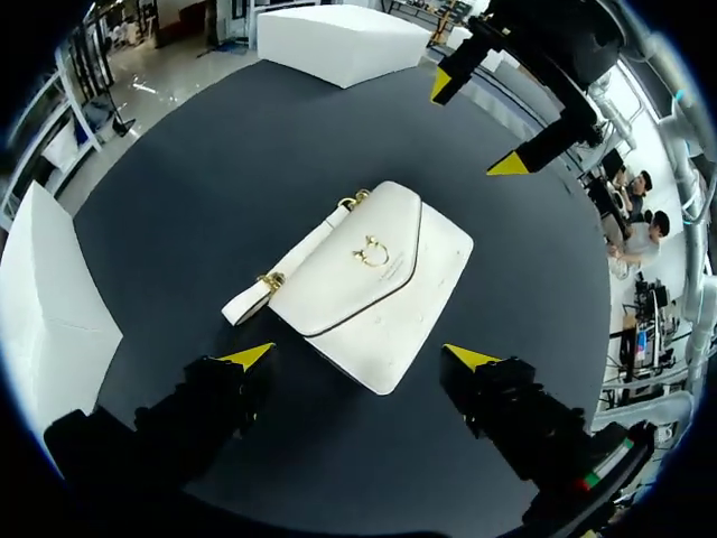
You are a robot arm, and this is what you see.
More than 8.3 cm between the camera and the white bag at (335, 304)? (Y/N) Y
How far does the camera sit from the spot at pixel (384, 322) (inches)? The spot at pixel (384, 322) sits about 8.3 in away.
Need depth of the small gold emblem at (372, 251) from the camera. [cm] It's 22.9 cm away.
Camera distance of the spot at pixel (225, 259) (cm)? It's roughly 24.7 cm from the lens.
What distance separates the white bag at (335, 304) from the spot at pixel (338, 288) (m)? I'd say 0.015 m.
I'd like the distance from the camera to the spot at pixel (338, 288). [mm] I'd estimate 210 mm.
